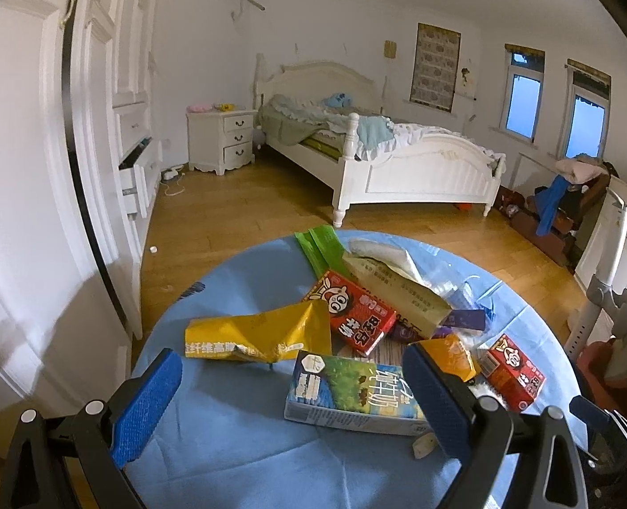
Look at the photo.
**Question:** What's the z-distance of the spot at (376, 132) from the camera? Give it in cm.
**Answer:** The camera is 144.0 cm from the spot at (376, 132).

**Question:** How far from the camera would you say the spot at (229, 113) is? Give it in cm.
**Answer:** Approximately 210.3 cm.

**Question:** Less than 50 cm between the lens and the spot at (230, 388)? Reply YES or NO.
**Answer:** YES

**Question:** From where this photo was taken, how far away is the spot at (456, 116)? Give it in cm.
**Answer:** The camera is 324.0 cm from the spot at (456, 116).

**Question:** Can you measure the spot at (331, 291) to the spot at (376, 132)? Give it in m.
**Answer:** It's about 1.425 m.

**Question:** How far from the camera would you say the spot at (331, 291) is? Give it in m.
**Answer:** The spot at (331, 291) sits about 0.274 m away.

